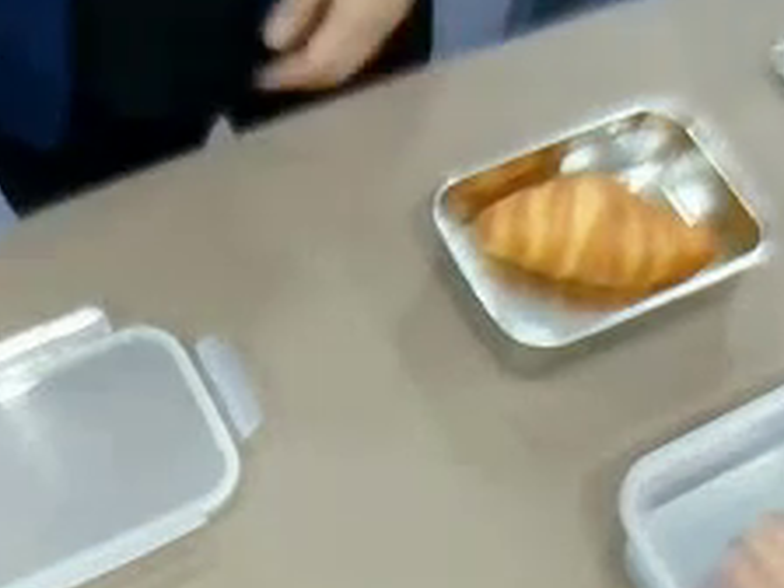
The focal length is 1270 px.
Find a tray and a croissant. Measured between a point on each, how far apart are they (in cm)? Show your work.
Tray: at (670, 159), depth ≈ 75.2 cm
Croissant: at (579, 229), depth ≈ 71.6 cm
Gap across the image ≈ 9.2 cm
Depth gap = 75.2 - 71.6 = 3.6 cm
Straight-line distance = sqrt(gap across the image^2 + depth gap^2) = sqrt(9.2^2 + 3.6^2) = 9.9 cm
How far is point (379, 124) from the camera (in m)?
0.806
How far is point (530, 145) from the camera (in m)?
0.732
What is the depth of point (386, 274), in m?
0.761
